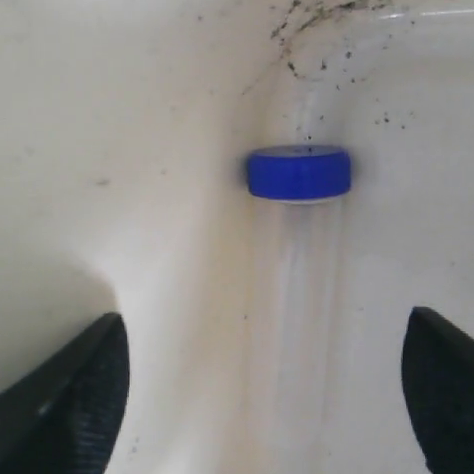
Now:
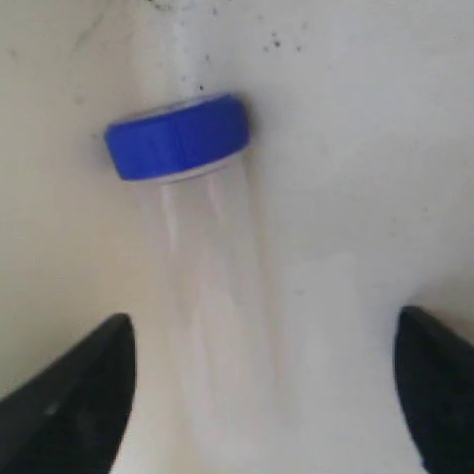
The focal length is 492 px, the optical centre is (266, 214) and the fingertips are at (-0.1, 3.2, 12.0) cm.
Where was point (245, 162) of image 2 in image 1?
[343, 202]
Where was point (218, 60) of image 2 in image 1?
[330, 121]
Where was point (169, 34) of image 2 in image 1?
[297, 96]
